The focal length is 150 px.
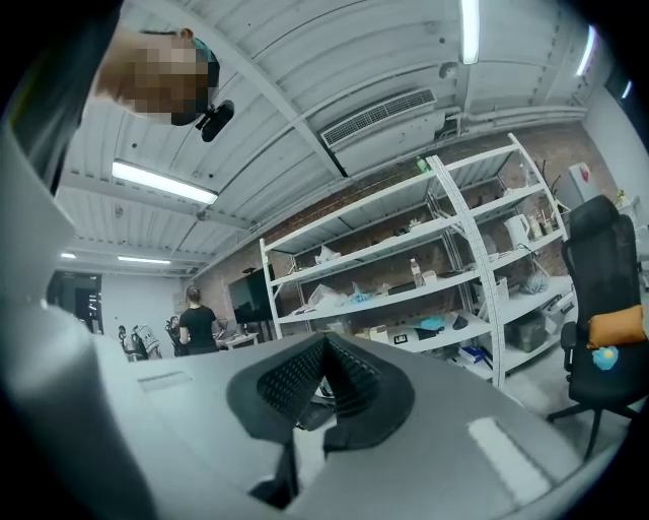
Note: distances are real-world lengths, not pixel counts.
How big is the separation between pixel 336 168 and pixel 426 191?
1.127 metres

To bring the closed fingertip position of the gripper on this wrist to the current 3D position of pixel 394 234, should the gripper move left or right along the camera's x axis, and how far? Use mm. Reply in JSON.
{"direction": "right", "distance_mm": 575}

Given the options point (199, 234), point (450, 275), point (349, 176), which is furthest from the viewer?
point (199, 234)

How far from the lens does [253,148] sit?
142.9 centimetres

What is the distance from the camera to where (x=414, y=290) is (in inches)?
39.70

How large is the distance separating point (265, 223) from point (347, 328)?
2120 mm

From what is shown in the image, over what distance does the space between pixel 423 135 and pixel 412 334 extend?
2.059 metres

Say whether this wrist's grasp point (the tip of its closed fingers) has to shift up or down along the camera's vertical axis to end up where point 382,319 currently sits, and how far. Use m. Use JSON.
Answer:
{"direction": "down", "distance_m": 0.675}

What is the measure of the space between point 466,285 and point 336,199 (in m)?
1.889

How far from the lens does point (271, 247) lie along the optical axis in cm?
169.8

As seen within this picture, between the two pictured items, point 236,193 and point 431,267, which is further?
point 236,193

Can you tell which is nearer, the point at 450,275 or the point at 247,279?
the point at 450,275

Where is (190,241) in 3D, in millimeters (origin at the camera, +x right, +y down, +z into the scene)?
(-3141, -365, 2828)

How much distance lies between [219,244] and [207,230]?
820 mm

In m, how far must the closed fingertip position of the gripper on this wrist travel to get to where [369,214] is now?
1.602

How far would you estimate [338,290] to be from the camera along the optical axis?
1963 millimetres

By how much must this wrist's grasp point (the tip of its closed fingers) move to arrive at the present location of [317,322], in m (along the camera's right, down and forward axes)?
(-0.120, 0.854, 1.928)

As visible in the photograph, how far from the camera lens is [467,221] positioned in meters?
0.857

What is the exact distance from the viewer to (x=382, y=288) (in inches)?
55.23

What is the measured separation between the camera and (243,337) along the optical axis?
7.403ft

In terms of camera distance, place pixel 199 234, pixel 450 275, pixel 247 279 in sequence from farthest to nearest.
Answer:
pixel 199 234 → pixel 247 279 → pixel 450 275

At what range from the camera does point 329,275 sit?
2027 mm

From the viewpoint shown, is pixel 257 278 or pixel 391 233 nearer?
pixel 391 233

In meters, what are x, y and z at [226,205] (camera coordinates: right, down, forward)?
(-1.660, -0.851, 2.208)

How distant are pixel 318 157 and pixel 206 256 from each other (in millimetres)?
4059

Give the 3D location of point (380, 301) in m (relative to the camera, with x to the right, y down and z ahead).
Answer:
(0.412, 0.338, 1.119)

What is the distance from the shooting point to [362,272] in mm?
1824
